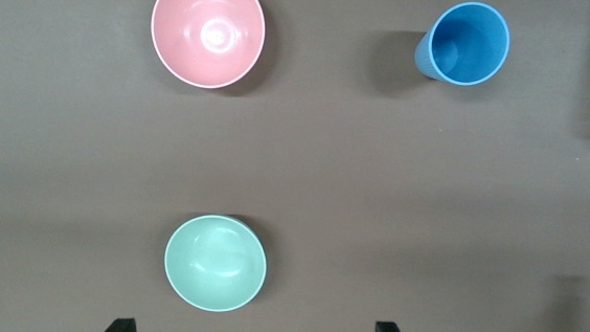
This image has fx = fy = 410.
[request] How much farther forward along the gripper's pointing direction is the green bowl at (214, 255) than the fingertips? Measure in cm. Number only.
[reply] 40.9
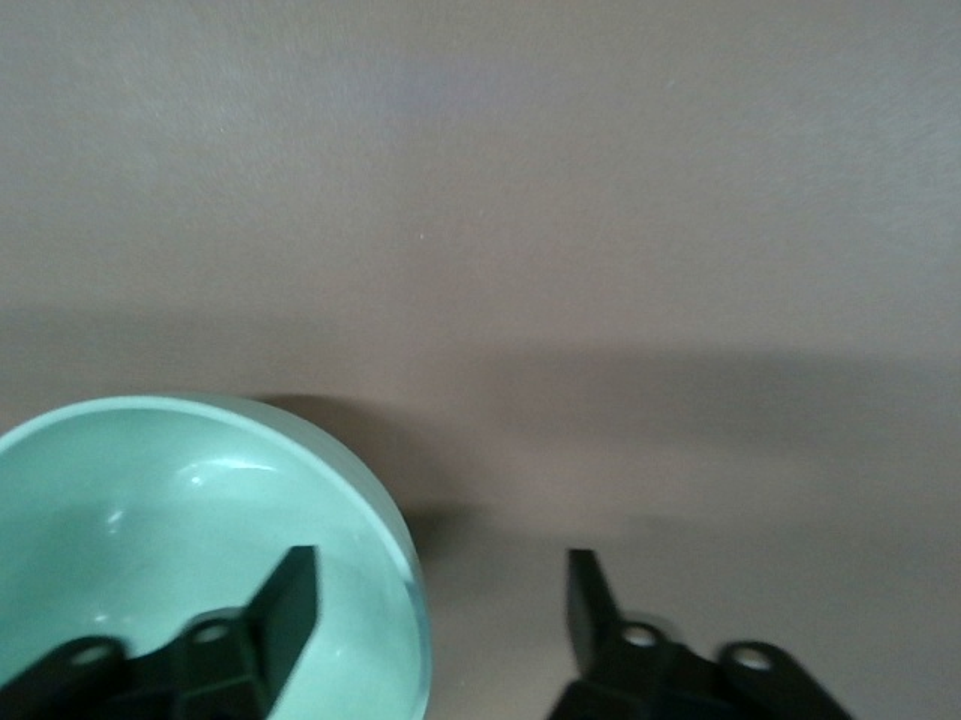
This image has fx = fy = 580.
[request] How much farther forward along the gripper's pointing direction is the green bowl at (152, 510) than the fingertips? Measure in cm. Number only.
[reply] 2.9
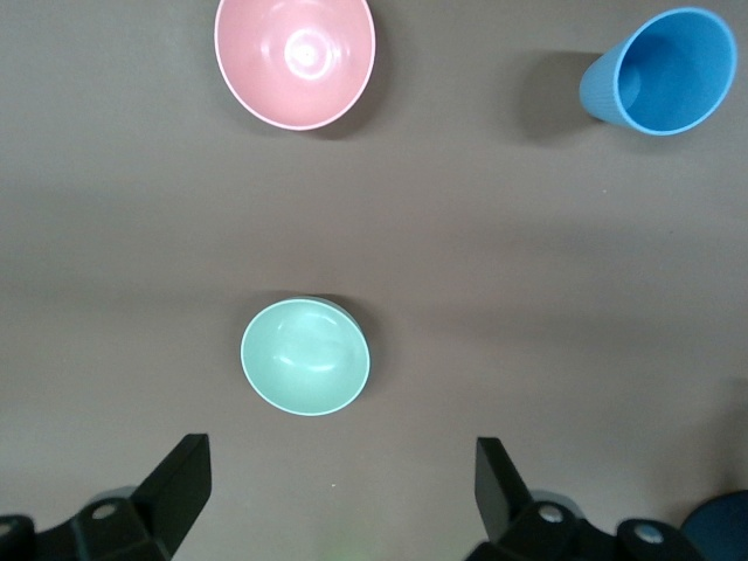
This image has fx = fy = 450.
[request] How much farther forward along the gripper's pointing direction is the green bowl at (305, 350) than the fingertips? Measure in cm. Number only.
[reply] 34.9
